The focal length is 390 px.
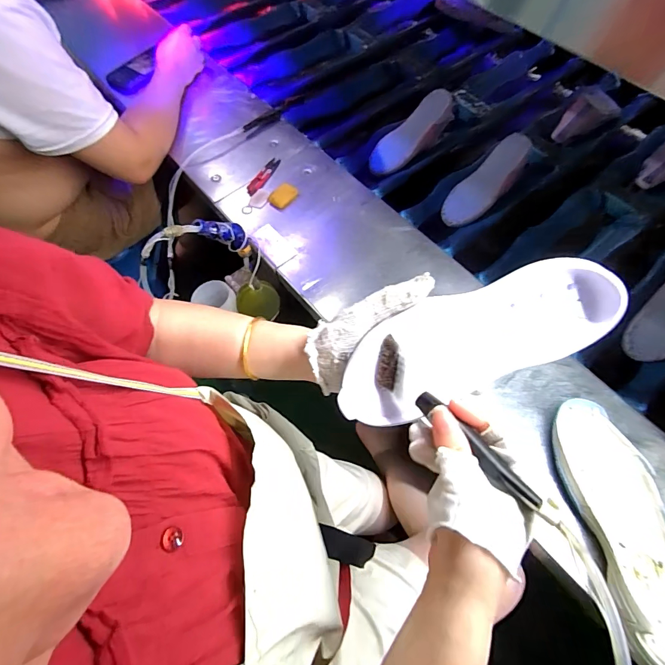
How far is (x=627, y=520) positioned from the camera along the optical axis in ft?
1.49

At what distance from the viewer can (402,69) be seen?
0.97 m

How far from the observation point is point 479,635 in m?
0.22

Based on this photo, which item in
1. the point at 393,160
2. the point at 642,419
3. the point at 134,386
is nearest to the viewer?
the point at 134,386

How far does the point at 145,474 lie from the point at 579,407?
0.53 m

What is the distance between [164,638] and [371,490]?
0.51 meters

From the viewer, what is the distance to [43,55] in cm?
53.3

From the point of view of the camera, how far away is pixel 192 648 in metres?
0.19

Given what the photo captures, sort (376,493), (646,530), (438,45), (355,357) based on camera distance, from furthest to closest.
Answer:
(438,45)
(376,493)
(646,530)
(355,357)

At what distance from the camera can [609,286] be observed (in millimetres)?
290

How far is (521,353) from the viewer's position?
31.0cm

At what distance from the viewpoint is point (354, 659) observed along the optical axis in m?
0.40

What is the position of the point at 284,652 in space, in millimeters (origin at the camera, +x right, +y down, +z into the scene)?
(-28, 189, 227)

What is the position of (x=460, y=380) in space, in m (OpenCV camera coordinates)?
(0.105, 0.039, 0.317)

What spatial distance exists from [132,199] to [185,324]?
65.7 cm

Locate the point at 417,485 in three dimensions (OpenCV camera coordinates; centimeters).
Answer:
(13.7, 24.7, 62.3)

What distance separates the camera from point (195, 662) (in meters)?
0.19

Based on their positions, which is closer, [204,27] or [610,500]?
[610,500]

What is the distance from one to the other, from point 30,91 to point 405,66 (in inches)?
32.27

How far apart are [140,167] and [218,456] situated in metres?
0.64

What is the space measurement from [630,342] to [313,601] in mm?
650

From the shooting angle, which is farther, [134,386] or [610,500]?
[610,500]

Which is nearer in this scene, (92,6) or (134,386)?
(134,386)
